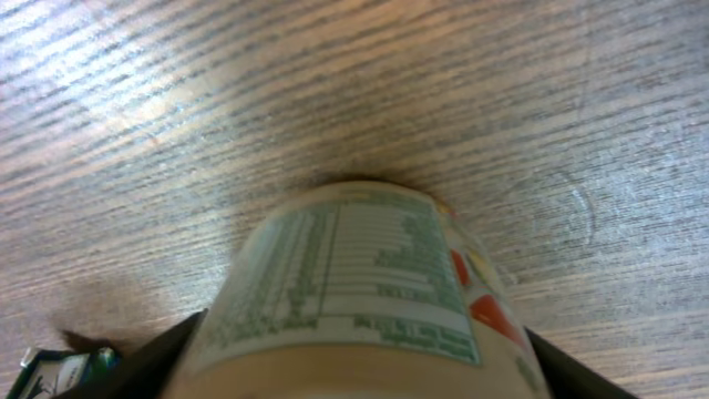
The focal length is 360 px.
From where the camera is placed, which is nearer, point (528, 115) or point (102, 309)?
point (528, 115)

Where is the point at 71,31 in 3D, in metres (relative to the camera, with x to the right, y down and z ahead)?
(-0.061, -0.036, 0.078)

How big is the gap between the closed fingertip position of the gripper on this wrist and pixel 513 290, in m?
0.05

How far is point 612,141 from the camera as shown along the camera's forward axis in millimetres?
82

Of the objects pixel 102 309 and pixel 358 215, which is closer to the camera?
pixel 358 215

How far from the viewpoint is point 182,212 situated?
9.8 cm

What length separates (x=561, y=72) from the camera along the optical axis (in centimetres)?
7.7

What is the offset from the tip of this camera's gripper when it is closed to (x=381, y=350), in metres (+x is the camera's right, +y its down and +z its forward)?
(0.005, -0.013, -0.043)

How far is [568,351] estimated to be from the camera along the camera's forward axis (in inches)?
4.46

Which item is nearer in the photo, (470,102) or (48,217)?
(470,102)

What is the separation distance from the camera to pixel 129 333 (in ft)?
0.40

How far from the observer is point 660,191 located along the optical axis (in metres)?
0.09

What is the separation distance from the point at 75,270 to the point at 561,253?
0.14 meters

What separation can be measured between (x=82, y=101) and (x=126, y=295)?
61 millimetres

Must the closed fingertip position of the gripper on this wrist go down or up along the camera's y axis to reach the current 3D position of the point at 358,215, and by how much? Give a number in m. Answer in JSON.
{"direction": "up", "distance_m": 0.031}

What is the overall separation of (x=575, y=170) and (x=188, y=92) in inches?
3.68

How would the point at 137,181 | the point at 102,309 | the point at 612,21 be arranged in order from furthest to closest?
1. the point at 102,309
2. the point at 137,181
3. the point at 612,21

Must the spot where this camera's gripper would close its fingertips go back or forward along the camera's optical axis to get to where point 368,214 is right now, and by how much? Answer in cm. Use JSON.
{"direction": "back", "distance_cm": 1.8}

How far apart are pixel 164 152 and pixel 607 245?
0.387 ft

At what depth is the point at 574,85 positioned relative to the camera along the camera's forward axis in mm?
77

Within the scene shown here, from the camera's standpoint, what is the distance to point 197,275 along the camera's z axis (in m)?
0.11

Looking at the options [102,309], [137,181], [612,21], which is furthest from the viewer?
[102,309]

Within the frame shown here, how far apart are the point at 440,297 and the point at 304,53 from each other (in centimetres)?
5.7

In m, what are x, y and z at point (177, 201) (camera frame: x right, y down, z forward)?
(-0.047, 0.001, 0.097)

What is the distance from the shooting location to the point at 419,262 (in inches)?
2.68

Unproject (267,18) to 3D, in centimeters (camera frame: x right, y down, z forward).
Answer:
(-1.8, -3.8, 7.5)

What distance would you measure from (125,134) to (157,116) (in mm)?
11
